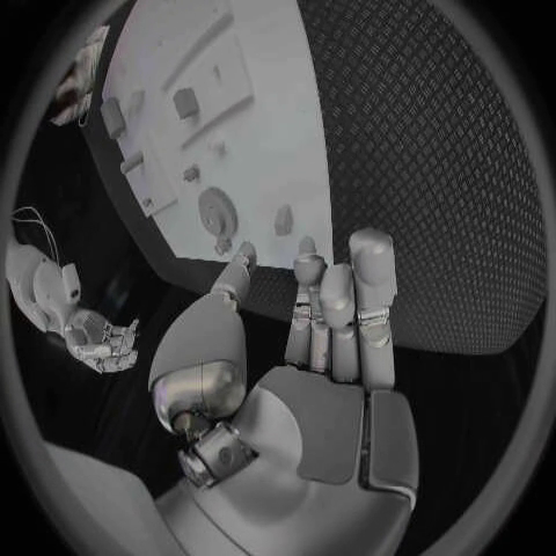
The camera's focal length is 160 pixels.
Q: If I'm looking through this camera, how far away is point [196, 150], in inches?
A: The camera is 5.8 inches from point [196, 150].
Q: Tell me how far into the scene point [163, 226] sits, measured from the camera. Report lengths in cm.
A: I'd say 29.1 centimeters.
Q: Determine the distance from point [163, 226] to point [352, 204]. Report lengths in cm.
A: ~36.6 centimeters
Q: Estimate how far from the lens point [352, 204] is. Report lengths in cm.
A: Maybe 13.3 centimeters.
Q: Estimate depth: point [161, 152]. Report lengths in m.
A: That's 0.162 meters.
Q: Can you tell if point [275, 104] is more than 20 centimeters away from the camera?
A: No.
